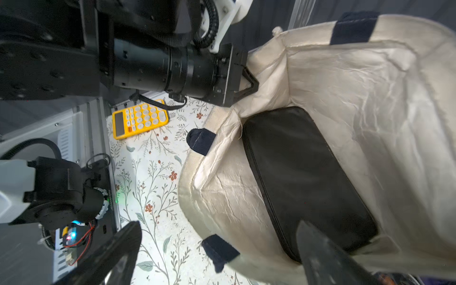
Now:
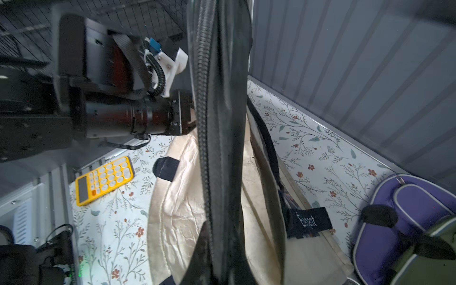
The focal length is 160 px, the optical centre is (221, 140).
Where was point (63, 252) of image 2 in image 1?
[102, 178]
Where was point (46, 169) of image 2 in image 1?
[85, 99]
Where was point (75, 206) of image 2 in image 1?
[112, 138]
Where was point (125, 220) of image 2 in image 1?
[158, 161]
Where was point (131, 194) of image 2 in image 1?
[165, 138]
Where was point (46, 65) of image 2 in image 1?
moved
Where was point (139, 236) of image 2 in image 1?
[172, 179]
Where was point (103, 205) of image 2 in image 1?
[138, 143]
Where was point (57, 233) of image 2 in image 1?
[96, 160]
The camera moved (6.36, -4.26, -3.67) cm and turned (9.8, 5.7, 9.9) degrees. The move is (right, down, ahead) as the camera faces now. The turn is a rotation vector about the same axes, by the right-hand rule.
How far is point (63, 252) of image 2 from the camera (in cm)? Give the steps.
Match in image 1: (102, 178)
Lens distortion: small, but non-square pixels can throw off triangulation
Estimated depth: about 35.1 cm
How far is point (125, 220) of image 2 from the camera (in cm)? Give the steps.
Match in image 1: (158, 161)
Lens distortion: small, but non-square pixels can throw off triangulation
Estimated depth: about 38.8 cm
